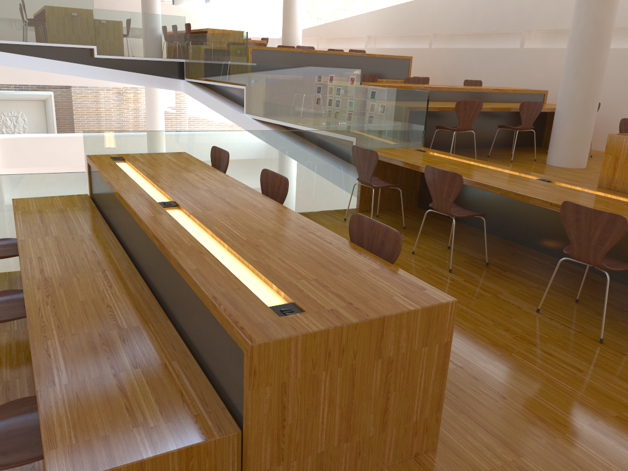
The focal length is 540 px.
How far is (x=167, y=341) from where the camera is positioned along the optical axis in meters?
2.11

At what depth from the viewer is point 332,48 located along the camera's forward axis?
44.4 ft

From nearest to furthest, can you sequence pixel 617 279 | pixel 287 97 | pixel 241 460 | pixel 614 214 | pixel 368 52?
pixel 241 460
pixel 614 214
pixel 617 279
pixel 287 97
pixel 368 52

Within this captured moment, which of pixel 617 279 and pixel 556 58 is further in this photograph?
pixel 556 58

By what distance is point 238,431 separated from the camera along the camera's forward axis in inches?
63.6

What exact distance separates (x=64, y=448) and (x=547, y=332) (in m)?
2.48

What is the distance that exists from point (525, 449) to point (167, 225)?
1752 millimetres

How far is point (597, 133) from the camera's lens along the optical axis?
7.72 metres

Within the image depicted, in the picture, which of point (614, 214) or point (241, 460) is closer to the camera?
point (241, 460)

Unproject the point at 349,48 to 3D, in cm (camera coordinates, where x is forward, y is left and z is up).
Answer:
(1285, -85, 443)

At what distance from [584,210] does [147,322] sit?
2.28 m

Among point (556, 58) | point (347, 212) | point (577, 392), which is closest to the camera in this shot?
point (577, 392)

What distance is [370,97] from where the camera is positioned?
607cm

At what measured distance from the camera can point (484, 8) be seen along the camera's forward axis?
30.3ft

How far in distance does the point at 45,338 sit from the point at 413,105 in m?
4.36

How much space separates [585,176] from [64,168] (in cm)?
1292

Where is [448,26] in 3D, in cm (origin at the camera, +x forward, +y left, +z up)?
(1000, -248, 385)

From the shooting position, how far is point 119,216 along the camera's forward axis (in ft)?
10.4

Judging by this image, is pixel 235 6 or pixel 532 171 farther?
pixel 235 6

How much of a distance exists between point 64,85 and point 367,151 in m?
11.5

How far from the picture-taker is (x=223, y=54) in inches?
353

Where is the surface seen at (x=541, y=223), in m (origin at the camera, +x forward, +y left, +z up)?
(4.31, -1.80, 0.09)

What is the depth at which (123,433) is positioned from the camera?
158cm
